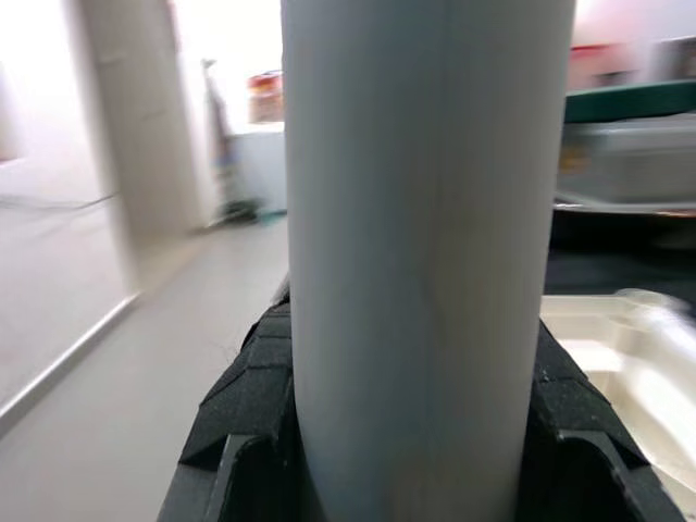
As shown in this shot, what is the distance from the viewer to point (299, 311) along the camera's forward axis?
0.059m

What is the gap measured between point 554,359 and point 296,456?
1.67 inches

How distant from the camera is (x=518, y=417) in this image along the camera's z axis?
0.059m

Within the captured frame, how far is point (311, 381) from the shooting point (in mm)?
58

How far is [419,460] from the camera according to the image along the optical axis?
0.056 m

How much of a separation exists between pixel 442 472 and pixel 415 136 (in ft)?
0.140

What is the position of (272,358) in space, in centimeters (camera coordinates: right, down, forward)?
(-1.2, 1.6, 6.8)

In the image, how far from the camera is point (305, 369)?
0.059 meters

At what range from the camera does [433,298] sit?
0.053 meters

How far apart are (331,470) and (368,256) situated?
0.097 ft

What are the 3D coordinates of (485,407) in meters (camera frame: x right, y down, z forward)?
(0.017, 0.020, 0.056)

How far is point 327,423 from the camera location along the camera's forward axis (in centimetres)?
5.8

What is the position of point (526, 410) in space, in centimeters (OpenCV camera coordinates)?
(2.5, 2.2, 6.1)

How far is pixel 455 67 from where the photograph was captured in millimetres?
53

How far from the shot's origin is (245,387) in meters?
0.063
